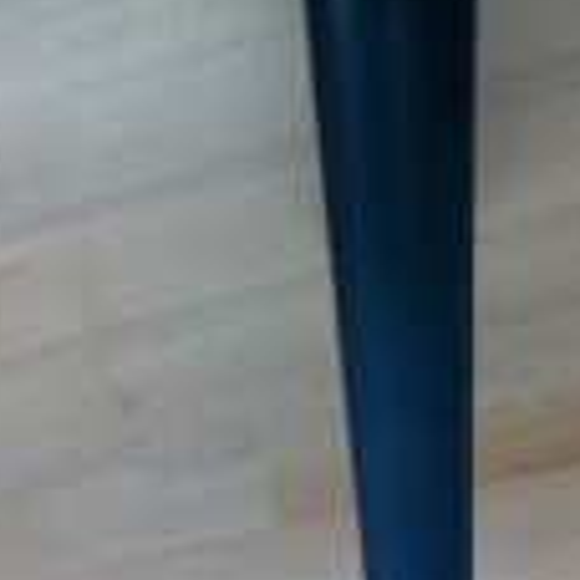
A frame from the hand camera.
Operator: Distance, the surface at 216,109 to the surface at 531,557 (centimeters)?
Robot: 23.8 cm
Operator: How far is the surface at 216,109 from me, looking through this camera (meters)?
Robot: I'd say 0.218 m.
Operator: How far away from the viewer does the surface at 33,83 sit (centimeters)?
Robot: It's 21.3 cm away.
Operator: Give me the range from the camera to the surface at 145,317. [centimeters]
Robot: Somewhere near 25.8 cm.
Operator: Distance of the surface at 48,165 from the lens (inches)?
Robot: 8.9 in.
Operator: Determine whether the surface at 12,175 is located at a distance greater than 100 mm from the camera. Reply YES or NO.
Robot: YES.
